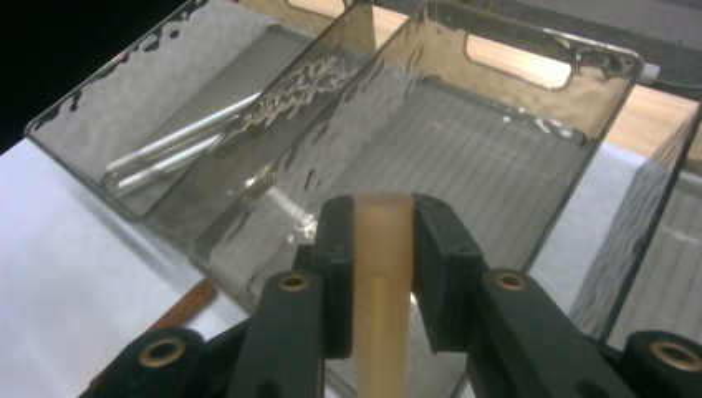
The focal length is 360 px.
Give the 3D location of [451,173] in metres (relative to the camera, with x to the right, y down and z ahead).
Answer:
(0.080, -0.022, 0.285)

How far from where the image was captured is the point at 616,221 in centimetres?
24.0

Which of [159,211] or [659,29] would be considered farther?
[659,29]

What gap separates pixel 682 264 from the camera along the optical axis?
0.229 m

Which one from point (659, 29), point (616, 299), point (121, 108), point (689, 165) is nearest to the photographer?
point (616, 299)

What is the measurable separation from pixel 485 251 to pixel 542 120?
130 millimetres

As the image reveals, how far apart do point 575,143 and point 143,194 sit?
1.198 feet

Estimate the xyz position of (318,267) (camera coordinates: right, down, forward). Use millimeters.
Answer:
(-6, 14, 75)

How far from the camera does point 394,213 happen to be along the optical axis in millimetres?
93

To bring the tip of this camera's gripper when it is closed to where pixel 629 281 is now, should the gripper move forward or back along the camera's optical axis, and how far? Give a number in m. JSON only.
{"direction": "forward", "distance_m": 0.046}

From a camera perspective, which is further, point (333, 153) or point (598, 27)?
point (598, 27)

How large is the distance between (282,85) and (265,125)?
0.031 m

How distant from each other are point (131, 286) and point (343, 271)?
0.884 ft

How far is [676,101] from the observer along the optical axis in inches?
12.35

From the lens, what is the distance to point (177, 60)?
34.2 centimetres

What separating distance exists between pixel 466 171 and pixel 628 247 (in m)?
0.124

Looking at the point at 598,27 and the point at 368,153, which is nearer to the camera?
the point at 368,153

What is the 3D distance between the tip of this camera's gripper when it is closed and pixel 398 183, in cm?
17.8

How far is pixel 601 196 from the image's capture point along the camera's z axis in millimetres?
259

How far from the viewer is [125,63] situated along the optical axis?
0.994ft

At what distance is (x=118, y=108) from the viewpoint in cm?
31.6

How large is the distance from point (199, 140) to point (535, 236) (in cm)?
29.6

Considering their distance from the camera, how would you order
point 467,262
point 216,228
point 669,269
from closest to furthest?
1. point 467,262
2. point 216,228
3. point 669,269

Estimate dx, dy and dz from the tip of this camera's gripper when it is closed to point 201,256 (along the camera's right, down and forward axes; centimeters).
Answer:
(-9.3, 2.3, 9.1)

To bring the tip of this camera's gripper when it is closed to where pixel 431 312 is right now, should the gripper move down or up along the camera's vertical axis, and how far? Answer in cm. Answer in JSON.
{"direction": "down", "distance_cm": 1.7}

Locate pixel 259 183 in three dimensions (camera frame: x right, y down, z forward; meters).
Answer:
(-0.055, -0.011, 0.218)

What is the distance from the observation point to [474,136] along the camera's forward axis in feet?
0.981
